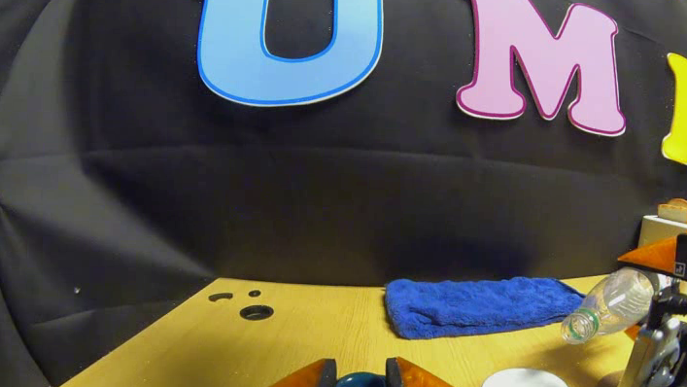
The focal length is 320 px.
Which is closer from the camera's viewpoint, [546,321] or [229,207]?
[546,321]

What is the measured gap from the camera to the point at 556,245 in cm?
47.8

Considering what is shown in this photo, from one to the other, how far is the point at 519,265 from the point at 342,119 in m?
0.424

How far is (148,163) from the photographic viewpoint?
481 millimetres

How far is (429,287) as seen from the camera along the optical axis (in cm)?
49.1

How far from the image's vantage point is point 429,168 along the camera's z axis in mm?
455

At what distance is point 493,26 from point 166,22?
1.740 ft

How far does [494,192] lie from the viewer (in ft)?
1.499

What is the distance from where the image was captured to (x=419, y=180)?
463 mm

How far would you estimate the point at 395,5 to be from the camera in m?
0.386

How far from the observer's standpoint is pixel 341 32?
393 mm

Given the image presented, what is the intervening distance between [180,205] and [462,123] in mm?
492

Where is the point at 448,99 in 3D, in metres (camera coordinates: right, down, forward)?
(0.149, -0.157, 0.421)

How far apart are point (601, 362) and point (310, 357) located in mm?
368

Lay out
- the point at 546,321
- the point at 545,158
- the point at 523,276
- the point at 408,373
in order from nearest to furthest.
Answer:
the point at 408,373
the point at 546,321
the point at 545,158
the point at 523,276

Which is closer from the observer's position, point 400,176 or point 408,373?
point 408,373

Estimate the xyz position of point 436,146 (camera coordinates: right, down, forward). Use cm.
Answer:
(13.5, -8.0, 44.3)

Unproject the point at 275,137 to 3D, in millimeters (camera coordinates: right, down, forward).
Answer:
(-102, -95, 456)

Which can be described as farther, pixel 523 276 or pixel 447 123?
pixel 523 276

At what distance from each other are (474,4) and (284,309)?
62.9 centimetres

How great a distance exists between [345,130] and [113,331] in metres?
0.646

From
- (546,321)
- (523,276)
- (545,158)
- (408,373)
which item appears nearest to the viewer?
(408,373)

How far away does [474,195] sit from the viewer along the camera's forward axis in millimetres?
462
